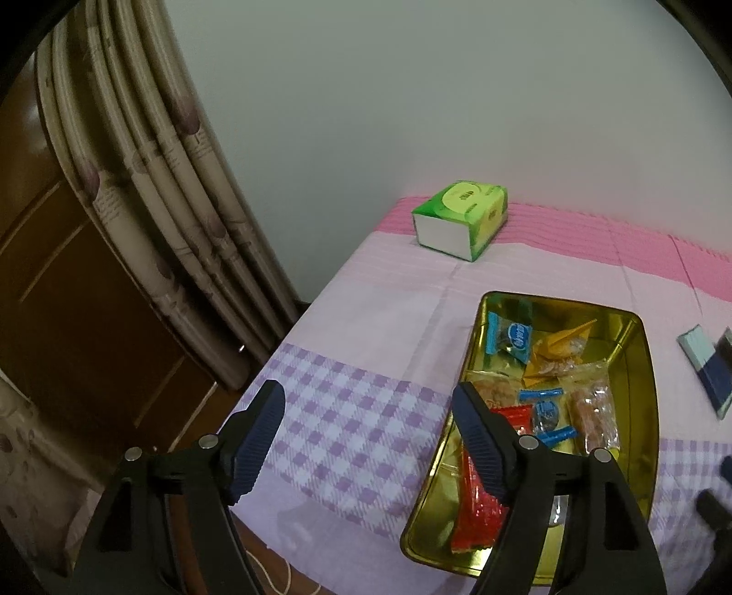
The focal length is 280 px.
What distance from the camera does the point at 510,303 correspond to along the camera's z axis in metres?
0.246

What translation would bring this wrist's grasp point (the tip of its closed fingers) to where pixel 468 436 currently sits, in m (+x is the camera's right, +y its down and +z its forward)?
(0.037, 0.011, -0.040)

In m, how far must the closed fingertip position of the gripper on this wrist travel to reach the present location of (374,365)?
0.157

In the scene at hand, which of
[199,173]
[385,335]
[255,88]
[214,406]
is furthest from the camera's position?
[214,406]

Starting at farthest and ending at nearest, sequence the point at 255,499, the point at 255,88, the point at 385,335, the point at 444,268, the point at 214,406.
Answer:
the point at 214,406 > the point at 255,88 > the point at 444,268 > the point at 385,335 > the point at 255,499

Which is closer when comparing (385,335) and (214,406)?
(385,335)

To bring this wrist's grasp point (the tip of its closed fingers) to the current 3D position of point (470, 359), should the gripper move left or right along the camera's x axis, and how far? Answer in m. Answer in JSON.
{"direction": "right", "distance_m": 0.083}

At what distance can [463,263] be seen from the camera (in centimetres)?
36.0

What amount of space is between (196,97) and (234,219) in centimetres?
43.0

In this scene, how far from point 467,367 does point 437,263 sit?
0.653ft

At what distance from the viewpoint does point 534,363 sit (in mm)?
222

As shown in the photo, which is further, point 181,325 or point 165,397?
point 165,397

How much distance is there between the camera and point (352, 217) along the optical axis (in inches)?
26.15

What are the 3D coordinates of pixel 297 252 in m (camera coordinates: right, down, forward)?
(-0.224, -0.183, 0.873)

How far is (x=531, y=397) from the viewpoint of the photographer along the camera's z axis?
0.197 metres

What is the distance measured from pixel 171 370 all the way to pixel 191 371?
0.287 ft

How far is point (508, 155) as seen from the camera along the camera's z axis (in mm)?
384

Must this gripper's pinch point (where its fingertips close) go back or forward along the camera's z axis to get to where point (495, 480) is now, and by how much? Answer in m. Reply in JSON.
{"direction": "back", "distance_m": 0.066}

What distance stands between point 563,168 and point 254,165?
74.1 centimetres

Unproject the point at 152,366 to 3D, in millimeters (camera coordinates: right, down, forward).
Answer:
(-758, 201, 767)

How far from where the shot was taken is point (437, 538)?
0.501 feet

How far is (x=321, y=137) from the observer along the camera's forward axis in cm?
52.5

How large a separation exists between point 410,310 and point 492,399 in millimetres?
150

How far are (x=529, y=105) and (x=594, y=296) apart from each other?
0.309 meters

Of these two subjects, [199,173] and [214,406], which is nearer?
[199,173]

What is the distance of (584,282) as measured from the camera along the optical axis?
0.279m

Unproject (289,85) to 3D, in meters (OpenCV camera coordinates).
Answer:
(-0.166, -0.479, 0.444)
